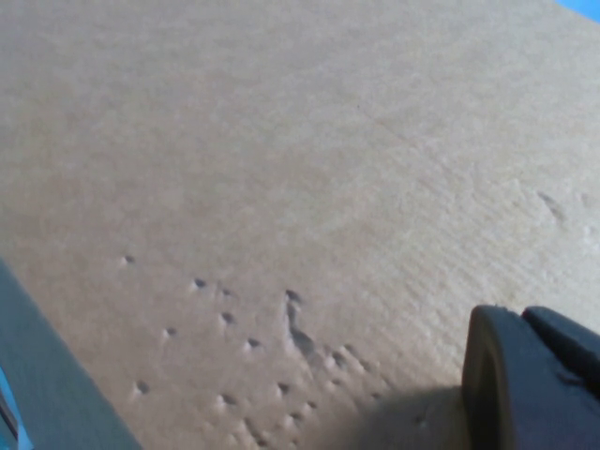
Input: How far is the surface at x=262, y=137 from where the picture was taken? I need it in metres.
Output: 0.176 m
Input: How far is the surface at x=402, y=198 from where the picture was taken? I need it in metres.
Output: 0.167 m
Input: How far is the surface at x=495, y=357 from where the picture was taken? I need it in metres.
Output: 0.096 m
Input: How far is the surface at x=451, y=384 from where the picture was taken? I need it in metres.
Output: 0.127 m
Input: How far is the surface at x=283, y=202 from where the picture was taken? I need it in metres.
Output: 0.158 m
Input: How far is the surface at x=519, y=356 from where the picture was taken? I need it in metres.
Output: 0.094 m
